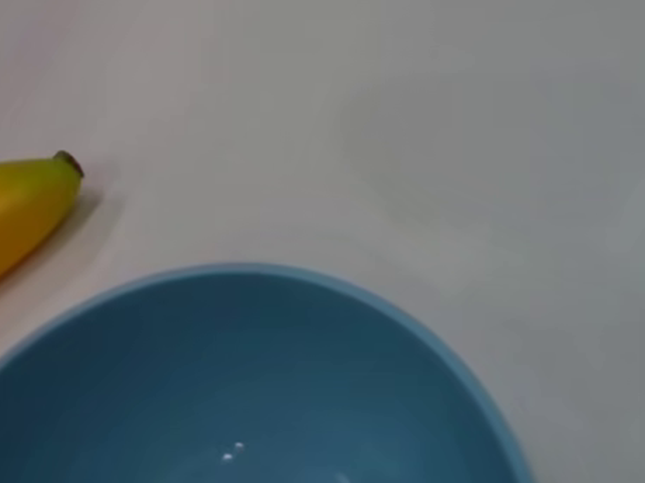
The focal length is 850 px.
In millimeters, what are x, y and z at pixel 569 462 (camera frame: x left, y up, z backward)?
(-68, -61, -234)

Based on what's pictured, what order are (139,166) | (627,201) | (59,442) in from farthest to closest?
(139,166) → (627,201) → (59,442)

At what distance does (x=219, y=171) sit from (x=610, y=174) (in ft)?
0.462

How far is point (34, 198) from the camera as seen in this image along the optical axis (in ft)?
1.012

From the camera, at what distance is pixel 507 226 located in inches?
10.92

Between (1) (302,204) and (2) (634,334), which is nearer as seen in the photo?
(2) (634,334)

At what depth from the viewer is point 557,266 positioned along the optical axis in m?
0.265

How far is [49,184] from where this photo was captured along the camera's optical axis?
0.312 metres

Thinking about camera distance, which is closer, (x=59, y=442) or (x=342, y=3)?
(x=59, y=442)

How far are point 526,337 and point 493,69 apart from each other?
0.361 feet

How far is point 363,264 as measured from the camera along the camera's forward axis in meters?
0.284

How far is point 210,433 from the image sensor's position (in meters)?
0.239

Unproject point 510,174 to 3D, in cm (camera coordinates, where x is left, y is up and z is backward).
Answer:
(-6.4, 2.3, -28.8)

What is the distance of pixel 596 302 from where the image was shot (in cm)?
25.6

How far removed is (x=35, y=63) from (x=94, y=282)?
0.424 ft

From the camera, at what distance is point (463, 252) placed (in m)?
0.276

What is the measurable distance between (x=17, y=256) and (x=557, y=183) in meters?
0.192

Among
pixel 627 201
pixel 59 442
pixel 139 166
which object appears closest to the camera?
pixel 59 442

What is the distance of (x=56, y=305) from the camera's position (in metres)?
0.309

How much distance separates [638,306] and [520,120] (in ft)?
0.269

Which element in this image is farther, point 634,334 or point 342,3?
point 342,3

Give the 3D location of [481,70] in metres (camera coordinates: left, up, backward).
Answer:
(-0.059, 0.064, -0.315)

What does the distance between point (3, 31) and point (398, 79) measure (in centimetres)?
19.7
